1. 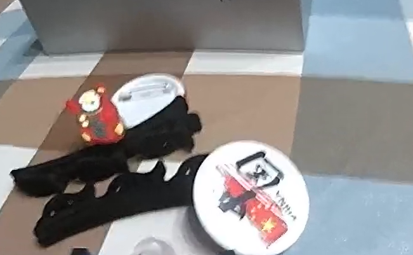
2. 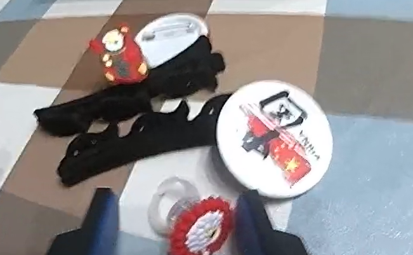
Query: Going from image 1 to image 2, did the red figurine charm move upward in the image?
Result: yes
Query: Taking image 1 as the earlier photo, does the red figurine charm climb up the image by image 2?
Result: yes
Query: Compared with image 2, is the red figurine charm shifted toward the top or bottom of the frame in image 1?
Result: bottom
